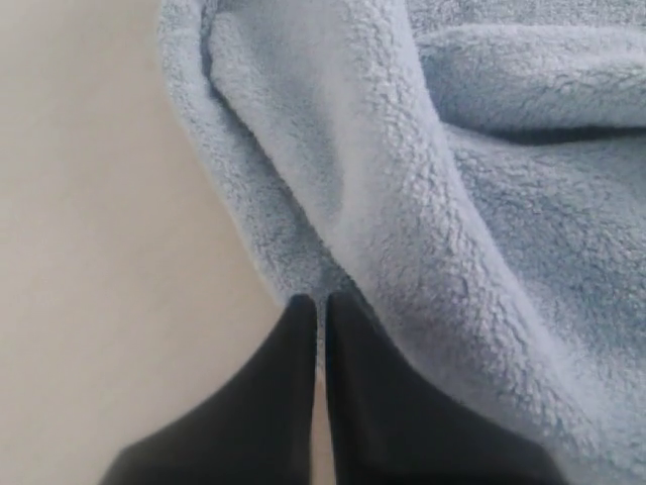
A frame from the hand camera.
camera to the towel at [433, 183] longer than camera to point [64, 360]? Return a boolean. False
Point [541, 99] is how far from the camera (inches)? About 5.5in.
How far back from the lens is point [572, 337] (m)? About 0.127m.
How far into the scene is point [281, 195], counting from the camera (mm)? About 160mm.
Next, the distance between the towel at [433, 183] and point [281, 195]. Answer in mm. About 55mm.
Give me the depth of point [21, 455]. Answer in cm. About 16.5cm.
